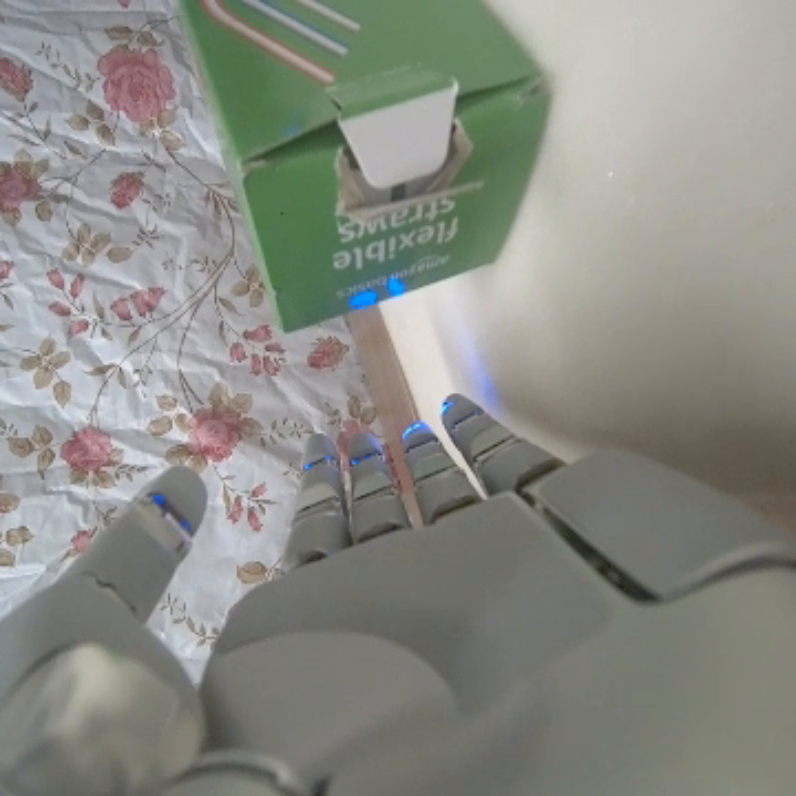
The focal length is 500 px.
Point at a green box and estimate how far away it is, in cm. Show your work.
Pixel: (363, 87)
Edge pixels: (228, 168), (537, 68)
Span in the image = √((537 - 228)² + (168 - 68)²) = 325 px
True span ≈ 6.3 cm
Depth = focal length · true span / span in the image = 500 · 6.3 / 325 = 9.7 cm
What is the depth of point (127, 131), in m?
0.554
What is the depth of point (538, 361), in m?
0.134
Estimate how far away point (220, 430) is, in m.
0.516
